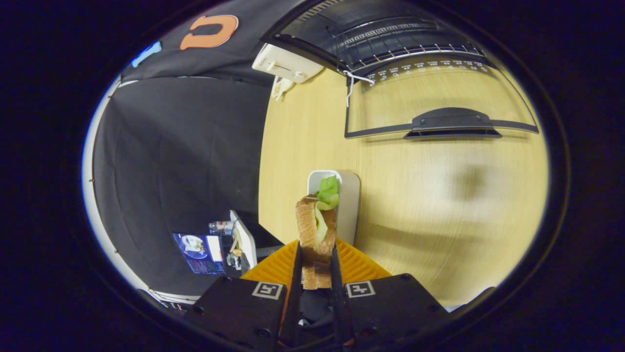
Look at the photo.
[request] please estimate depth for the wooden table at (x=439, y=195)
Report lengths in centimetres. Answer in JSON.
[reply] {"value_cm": 15.0}
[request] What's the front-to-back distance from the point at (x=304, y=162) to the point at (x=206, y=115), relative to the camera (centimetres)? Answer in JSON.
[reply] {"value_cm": 33.2}
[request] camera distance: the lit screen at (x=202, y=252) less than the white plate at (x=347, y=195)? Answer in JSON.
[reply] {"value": false}
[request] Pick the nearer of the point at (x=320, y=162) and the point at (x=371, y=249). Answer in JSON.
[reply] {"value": "point at (x=371, y=249)"}
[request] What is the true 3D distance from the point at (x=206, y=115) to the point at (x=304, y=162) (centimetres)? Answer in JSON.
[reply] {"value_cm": 81.6}
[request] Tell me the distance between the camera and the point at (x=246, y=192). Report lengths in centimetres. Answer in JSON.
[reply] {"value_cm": 104.5}
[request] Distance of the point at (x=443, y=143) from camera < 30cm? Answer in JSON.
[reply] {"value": true}
